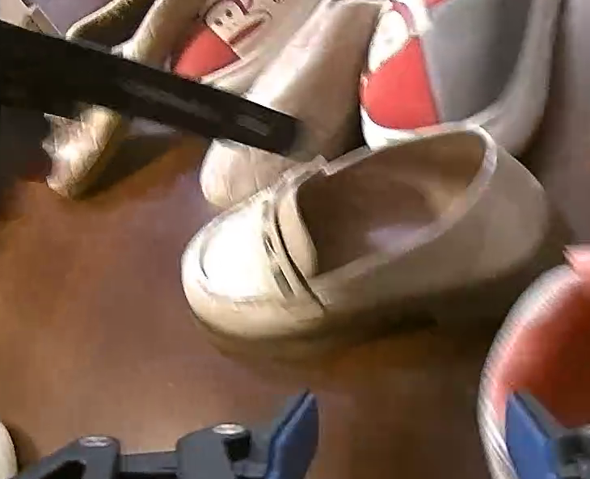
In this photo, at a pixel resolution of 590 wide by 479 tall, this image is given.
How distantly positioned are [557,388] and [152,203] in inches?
15.24

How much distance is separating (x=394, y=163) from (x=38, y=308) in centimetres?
36.7

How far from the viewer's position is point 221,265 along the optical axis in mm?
344

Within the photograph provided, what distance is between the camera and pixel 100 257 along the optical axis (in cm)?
50.0

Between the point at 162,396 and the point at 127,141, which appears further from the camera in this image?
the point at 127,141

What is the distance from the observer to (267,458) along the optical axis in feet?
0.319

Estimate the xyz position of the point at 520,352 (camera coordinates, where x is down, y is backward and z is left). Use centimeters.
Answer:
(4.1, -20.3, -8.1)

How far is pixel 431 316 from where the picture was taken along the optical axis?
0.295 meters

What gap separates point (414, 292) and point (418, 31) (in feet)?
0.547

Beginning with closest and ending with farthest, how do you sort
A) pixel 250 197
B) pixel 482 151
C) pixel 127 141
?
pixel 482 151 → pixel 250 197 → pixel 127 141

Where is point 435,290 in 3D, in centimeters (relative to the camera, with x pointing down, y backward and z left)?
(2.4, -27.3, -6.5)

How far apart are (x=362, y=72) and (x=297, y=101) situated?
1.85 inches

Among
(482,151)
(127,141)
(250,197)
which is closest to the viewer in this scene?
(482,151)

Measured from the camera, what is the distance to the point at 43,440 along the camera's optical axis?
1.323ft

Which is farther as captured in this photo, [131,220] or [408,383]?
[131,220]

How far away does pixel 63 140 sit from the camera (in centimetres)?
56.2

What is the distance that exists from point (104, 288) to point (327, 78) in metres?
0.244

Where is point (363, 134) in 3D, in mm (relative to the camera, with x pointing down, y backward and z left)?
(-72, -401, -45)

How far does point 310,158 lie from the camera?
384 mm

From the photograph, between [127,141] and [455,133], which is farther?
[127,141]

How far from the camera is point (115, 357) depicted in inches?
16.31

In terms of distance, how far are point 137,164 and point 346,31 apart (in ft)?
0.872

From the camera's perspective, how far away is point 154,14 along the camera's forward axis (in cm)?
49.6
